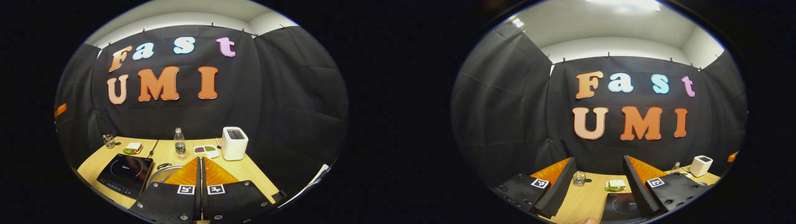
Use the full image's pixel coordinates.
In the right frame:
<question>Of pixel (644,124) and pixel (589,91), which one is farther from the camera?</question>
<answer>Pixel (589,91)</answer>
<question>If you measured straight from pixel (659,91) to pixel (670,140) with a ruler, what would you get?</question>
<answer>21.0 inches</answer>
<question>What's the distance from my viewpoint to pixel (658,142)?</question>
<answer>27.9 inches</answer>
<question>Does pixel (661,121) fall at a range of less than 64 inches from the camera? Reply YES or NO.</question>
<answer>YES</answer>
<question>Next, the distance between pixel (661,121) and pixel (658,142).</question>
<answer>8.2 inches</answer>
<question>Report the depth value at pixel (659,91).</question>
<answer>30.5 inches</answer>
